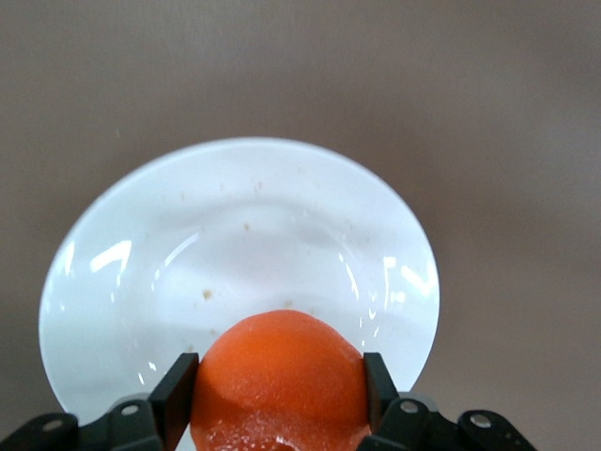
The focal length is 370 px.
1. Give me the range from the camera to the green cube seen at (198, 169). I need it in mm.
No green cube in view
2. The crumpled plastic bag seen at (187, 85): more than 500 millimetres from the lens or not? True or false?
Not in view
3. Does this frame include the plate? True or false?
True
